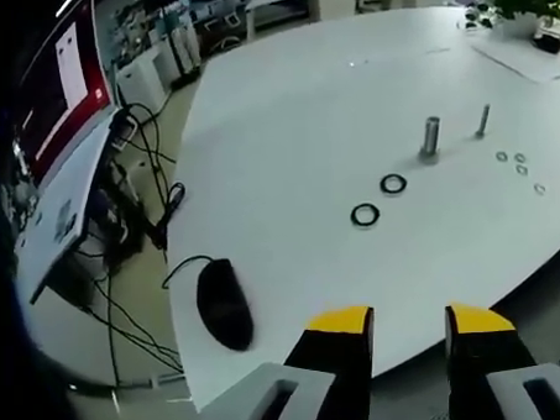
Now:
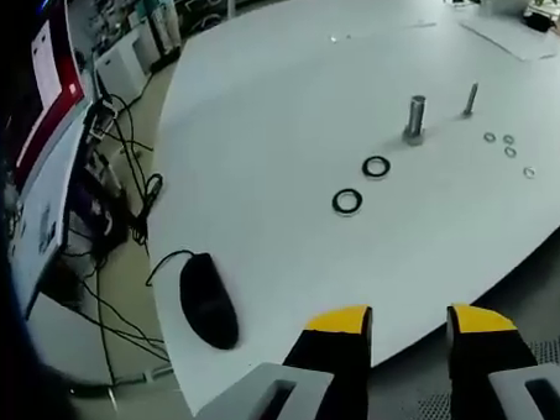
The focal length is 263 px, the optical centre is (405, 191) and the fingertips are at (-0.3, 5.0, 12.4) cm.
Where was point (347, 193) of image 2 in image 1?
[365, 208]
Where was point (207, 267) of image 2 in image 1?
[225, 272]
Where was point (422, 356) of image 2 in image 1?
[431, 366]
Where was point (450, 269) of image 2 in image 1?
[461, 280]
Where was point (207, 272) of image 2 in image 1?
[225, 276]
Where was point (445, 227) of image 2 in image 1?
[458, 241]
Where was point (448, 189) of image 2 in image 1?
[461, 205]
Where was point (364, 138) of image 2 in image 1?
[380, 158]
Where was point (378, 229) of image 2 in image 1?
[393, 241]
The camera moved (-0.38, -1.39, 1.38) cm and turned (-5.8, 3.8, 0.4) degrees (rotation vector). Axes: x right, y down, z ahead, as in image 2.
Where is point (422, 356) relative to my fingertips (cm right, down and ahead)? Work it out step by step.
Match in image 1: (431, 366)
Lens distortion: too large to triangulate
Estimated depth: about 21.6 cm
Right of the camera: about 1.6 cm
Down from the camera: about 15.8 cm
From the fingertips = (right, down, depth) - fingertips = (1.6, 15.8, 21.6) - (-0.3, 5.0, 12.4) = (1.9, 10.8, 9.2) cm
Is that point where the fingertips would close? no
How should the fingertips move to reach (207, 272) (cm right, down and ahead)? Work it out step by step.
Match in image 1: (225, 276)
Lens distortion: large, but it has little effect on this depth
Corrected for the turn = (225, 276) rotated by (5.8, -3.8, -0.4) degrees = (204, 252)
Shift in y = 252 - 272 = -20 px
Pixels from centre = 252 - 191 = 61 px
Depth = (focal length * move down - pixels from centre * move ahead) / shift = (263 * (-1.39) - 61 * 1.38) / (-20) = (-365.57 - 84.18) / (-20) = -449.75 / (-20) = 22.5 cm
Right of the camera: about -22.7 cm
Down from the camera: about 9.2 cm
From the fingertips = (right, down, depth) - fingertips = (-22.7, 9.2, 22.5) - (-0.3, 5.0, 12.4) = (-22.4, 4.2, 10.1) cm
Is that point where the fingertips would close? no
